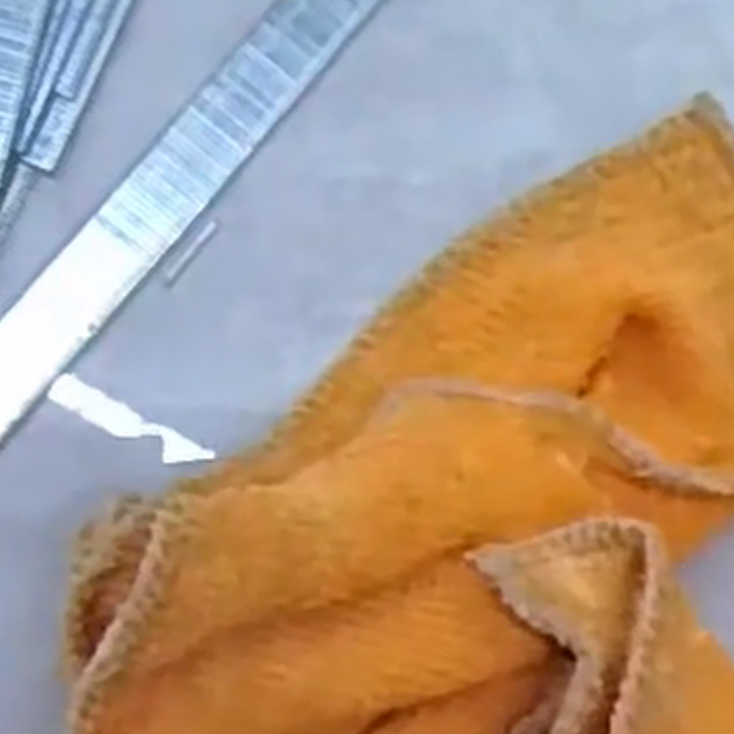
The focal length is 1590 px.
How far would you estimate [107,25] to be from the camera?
0.881ft

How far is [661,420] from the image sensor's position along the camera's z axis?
270 mm

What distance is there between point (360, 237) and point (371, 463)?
5.3cm

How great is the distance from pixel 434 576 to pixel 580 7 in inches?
4.15

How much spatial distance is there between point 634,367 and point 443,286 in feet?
0.112

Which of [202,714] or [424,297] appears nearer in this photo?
[202,714]

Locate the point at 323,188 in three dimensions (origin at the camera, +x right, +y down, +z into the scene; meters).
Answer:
(-0.007, -0.031, 0.275)

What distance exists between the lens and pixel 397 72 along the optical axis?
277 millimetres

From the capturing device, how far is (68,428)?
262mm

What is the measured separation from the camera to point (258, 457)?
256mm

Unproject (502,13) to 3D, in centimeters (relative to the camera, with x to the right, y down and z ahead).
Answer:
(2.3, -6.1, 28.0)

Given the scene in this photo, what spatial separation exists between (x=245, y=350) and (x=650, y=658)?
8.4 cm

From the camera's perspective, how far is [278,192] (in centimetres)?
27.3

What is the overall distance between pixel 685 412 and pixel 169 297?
8.8cm

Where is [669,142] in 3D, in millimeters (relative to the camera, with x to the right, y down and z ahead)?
(51, -38, 278)

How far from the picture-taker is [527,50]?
279 mm

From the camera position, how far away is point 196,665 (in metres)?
0.236

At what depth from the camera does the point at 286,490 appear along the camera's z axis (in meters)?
0.232

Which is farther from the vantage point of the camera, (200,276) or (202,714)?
(200,276)

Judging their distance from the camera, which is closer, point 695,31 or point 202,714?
point 202,714
